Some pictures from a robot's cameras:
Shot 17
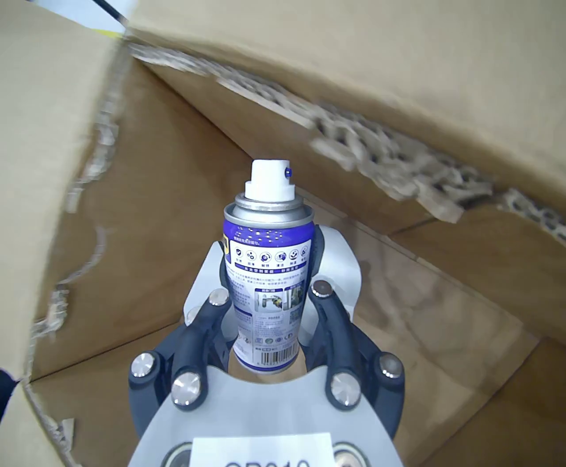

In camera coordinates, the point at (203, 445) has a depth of 5.3 cm.
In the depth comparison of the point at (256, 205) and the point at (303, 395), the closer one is the point at (303, 395).
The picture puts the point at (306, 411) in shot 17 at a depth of 6.0 cm.
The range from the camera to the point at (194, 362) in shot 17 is 6.8 cm.
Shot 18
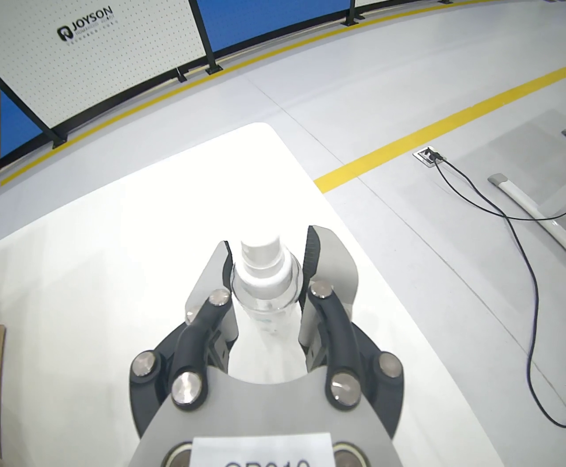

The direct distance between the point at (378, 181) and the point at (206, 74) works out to 176.9 cm.
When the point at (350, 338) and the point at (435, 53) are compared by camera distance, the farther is the point at (435, 53).
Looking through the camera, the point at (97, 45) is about 138.4 cm away.
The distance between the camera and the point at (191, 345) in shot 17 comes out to 7.4 cm.
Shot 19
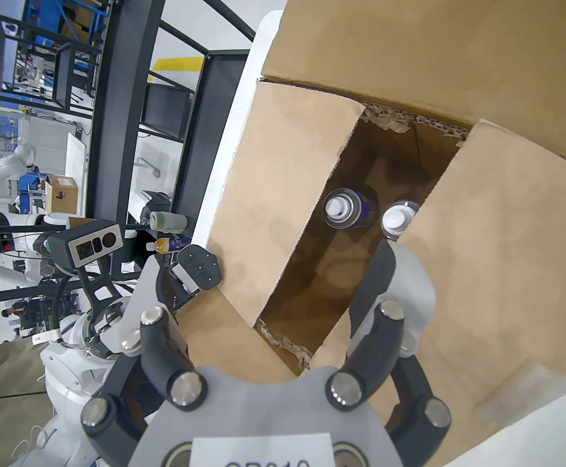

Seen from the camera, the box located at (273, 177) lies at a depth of 21.1 cm.
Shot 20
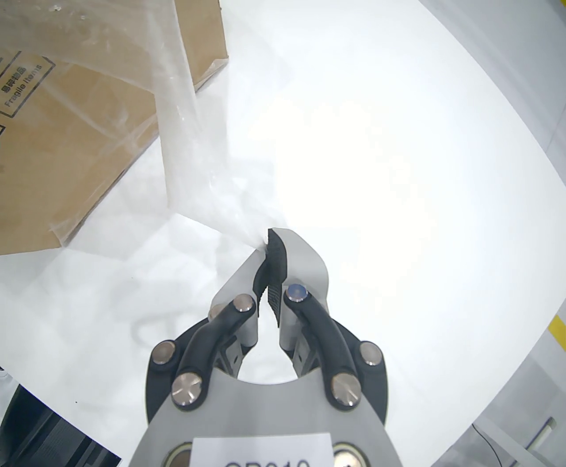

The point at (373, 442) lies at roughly 6.4 cm from the camera.
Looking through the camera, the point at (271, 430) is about 6.5 cm away.
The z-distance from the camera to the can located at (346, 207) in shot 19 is 21.9 cm.
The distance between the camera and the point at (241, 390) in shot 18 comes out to 6.0 cm.
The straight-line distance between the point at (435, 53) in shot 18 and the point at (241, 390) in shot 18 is 242.6 cm.
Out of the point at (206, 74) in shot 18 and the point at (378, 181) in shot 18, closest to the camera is the point at (378, 181) in shot 18.
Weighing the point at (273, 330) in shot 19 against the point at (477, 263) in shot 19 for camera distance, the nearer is the point at (477, 263) in shot 19.
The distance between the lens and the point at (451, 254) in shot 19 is 12.8 cm.
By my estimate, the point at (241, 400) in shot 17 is 6.1 cm from the camera.
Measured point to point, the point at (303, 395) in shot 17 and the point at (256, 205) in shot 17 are 7.1 cm apart.
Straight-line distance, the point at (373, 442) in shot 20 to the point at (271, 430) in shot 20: 3.2 cm.
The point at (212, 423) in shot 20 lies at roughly 6.6 cm from the camera.
